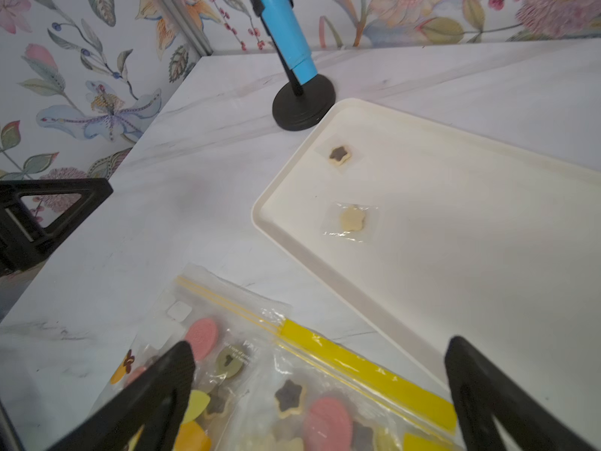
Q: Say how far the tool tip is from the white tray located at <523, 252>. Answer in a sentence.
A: From the fingertips, the distance to the white tray comes to 23.5 cm.
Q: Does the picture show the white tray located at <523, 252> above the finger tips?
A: Yes.
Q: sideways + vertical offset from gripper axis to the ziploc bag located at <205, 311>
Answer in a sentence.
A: To line the gripper up with the ziploc bag located at <205, 311> in its own frame, it should move 14.3 cm to the left and 15.6 cm down.
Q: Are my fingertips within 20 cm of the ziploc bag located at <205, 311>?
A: No
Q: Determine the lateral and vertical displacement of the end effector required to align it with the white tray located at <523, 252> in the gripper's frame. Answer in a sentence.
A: Aligning the claw with the white tray located at <523, 252> in the gripper's own frame takes 18.9 cm to the right and 4.4 cm down.
